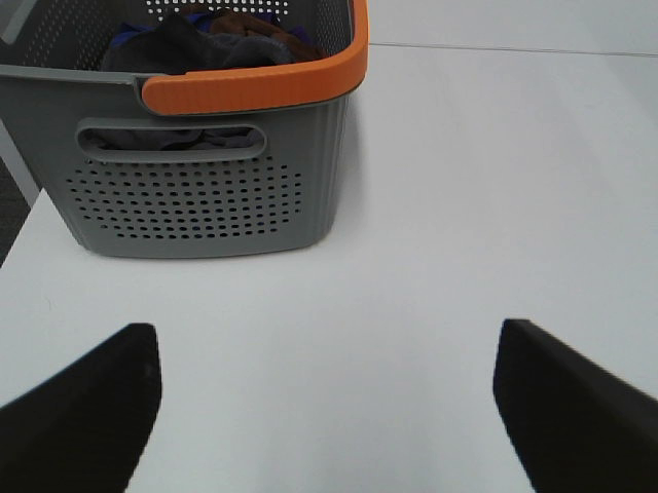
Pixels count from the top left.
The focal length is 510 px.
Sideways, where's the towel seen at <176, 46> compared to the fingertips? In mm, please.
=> Left by 133mm.
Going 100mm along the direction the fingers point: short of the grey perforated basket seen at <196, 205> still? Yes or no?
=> Yes.
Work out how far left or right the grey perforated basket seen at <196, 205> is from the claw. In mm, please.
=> Left by 92mm.
